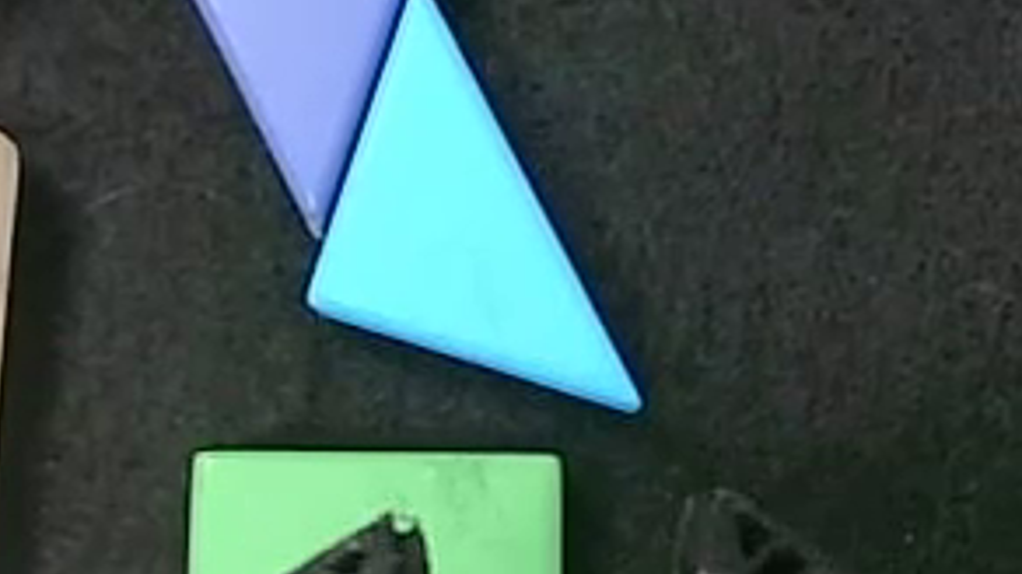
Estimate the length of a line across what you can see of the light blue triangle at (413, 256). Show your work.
True size ≈ 2.5 cm
Edge pixels: (316, 308), (533, 194)
Size in the image = √((533 - 316)² + (308 - 194)²) = 245 px
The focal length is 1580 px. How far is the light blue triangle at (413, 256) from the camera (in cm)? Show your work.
Distance from the camera = focal length · true size / size in the image = 1580 · 2.5 / 245 = 16.1 cm
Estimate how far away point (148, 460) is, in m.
0.163
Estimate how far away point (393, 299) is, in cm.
15.8
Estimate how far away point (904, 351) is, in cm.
16.7
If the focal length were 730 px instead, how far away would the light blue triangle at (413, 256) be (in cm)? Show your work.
Distance from the camera = focal length · true size / size in the image = 730 · 2.5 / 245 = 7.4 cm
